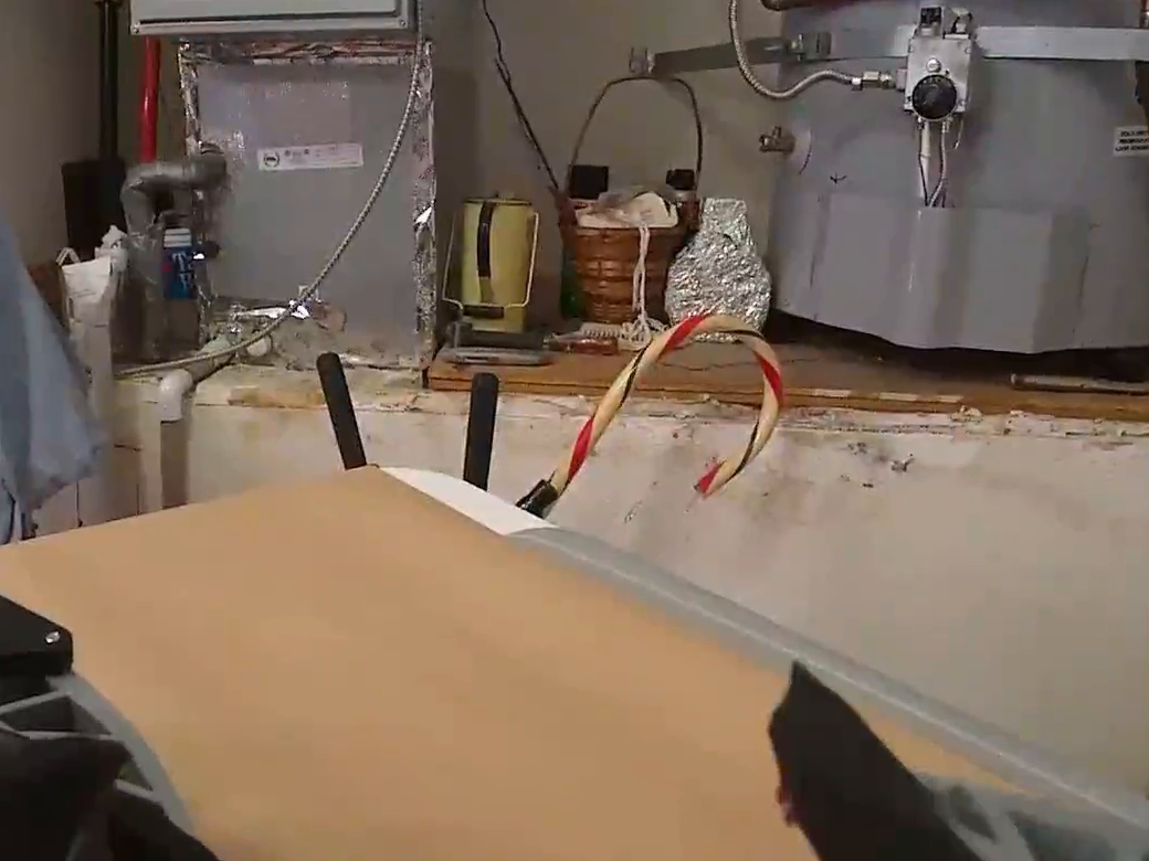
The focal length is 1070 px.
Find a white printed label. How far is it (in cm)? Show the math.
Location: (302, 153)
Edges: (256, 159), (363, 155)
Size in the image = sqrt((363 - 256)^2 + (159 - 155)^2) = 107 px
Real size: about 15.4 cm
Distance = focal length * real size / size in the image = 1070 * 15.4 / 107 = 154.0 cm
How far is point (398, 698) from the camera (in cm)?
34.1
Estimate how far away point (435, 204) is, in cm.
150.5
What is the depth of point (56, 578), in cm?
41.4
